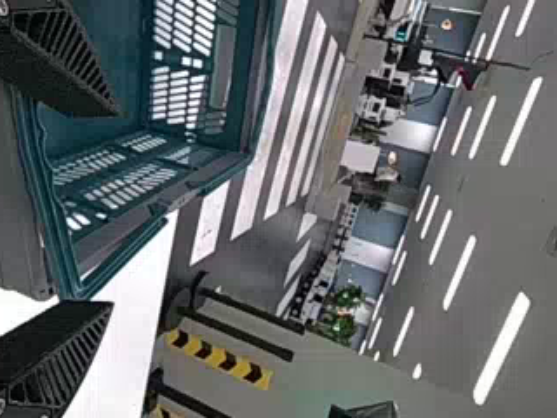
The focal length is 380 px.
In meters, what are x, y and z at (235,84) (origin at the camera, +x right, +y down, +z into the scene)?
(-0.048, -0.139, 0.418)

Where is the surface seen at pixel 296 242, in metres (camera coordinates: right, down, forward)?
(0.323, 0.633, 7.089)

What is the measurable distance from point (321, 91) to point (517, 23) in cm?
518.1

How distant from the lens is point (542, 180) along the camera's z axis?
4.325 m

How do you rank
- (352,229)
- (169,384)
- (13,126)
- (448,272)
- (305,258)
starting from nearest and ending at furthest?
1. (13,126)
2. (169,384)
3. (448,272)
4. (305,258)
5. (352,229)

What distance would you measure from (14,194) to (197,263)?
270.1 centimetres

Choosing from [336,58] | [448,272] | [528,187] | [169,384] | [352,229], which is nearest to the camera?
[169,384]

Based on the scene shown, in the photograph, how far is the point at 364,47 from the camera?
20.050 ft

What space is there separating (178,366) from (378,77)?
7.680 metres

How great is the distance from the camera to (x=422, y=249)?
970.0cm

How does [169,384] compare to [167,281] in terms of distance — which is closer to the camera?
[167,281]

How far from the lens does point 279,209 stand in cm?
483.7

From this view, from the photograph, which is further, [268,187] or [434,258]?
[434,258]

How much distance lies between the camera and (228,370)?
2.513m

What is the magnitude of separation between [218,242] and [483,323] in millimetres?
3385

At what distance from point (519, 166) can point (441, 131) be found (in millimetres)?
8988

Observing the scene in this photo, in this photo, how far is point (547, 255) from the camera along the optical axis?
367.3cm

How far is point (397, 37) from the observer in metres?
6.513

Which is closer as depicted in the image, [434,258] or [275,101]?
[275,101]

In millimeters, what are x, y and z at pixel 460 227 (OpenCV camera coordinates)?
(3232, 329, 7013)

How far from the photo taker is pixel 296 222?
640.8 centimetres

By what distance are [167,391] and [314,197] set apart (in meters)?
5.239

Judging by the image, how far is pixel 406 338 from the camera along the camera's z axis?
8.152m
